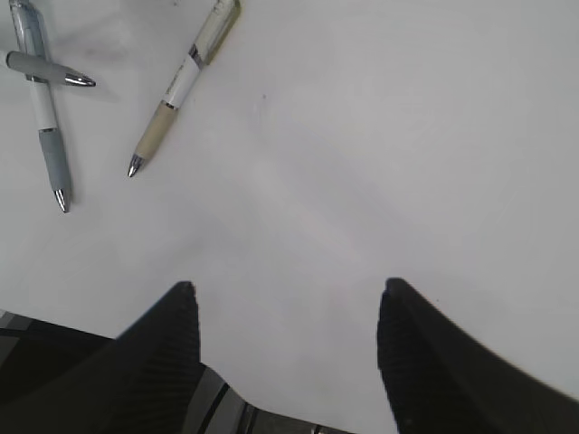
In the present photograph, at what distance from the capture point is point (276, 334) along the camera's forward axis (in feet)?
1.040

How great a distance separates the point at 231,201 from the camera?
30.4 cm

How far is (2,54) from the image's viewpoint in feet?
0.946

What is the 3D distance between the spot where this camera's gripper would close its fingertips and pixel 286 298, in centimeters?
19.7

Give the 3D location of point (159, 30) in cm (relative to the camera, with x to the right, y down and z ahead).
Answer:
(-8.5, -11.0, 28.9)

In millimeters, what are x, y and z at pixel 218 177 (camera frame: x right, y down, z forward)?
(-50, -16, 302)

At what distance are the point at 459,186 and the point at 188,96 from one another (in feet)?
0.630

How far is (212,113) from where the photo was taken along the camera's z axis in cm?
29.7

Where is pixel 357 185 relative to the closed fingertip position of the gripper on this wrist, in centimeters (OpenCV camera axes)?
(4.7, -3.5, 18.2)

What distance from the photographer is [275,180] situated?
0.992 feet

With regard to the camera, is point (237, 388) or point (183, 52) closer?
point (183, 52)

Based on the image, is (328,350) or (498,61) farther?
(328,350)

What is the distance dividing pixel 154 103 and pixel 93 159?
0.056 meters

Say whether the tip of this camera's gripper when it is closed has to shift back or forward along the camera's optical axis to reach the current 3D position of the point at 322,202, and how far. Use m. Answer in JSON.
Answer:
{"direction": "forward", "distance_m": 0.183}

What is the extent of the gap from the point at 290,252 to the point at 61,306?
166mm

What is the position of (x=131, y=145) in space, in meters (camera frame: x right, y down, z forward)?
(-0.107, -0.037, 0.299)

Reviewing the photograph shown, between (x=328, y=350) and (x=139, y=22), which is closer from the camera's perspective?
(x=139, y=22)

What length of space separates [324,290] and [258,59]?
0.538 feet

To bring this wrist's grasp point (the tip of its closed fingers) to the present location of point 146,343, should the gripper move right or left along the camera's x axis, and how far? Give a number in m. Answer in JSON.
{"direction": "left", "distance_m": 0.027}

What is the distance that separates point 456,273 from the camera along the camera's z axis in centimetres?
31.1

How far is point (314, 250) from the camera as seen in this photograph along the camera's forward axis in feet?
1.014

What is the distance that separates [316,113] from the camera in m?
0.297

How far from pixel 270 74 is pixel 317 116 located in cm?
4.1

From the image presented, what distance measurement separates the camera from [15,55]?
27.2 centimetres
